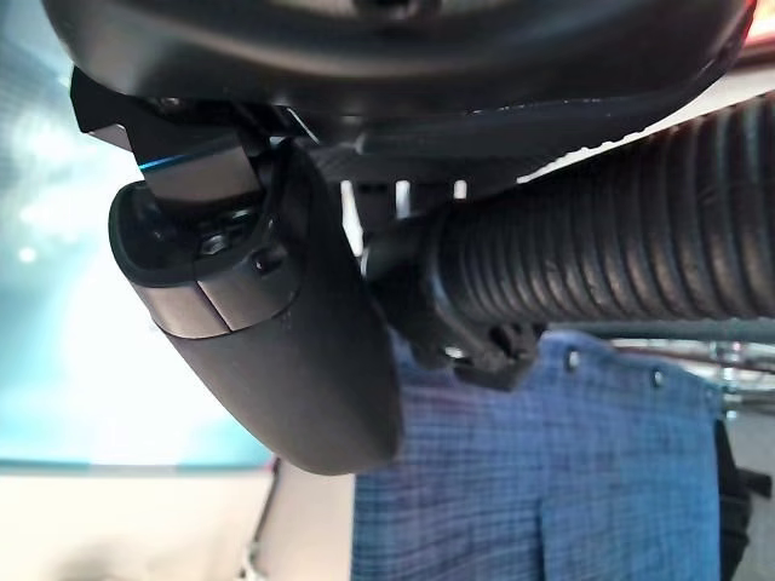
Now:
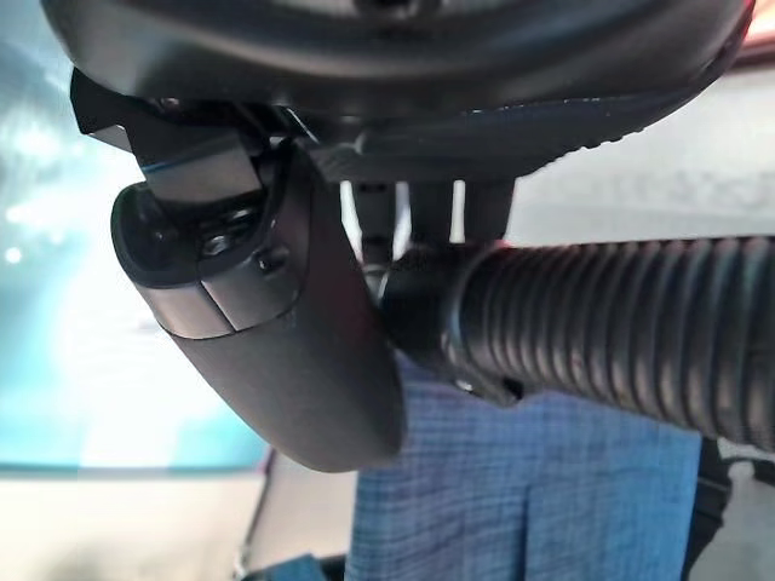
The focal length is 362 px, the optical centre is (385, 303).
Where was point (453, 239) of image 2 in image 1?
hidden
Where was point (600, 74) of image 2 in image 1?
on the gripper
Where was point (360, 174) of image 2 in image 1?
on the gripper
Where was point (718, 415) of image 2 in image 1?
on the gripper
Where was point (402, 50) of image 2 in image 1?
on the gripper
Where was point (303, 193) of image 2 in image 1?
on the gripper
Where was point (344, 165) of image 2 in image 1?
on the gripper
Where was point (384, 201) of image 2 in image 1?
on the gripper
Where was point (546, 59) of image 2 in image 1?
on the gripper
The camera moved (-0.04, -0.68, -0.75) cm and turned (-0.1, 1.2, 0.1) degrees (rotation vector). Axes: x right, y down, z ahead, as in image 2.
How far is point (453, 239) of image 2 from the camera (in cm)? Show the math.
Same point in image 1: hidden, so can't triangulate
Depth by eye ≈ 12.0 cm
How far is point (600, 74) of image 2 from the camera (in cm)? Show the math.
Same point in image 1: it moves with the camera, so can't triangulate
Depth by eye ≈ 5.0 cm
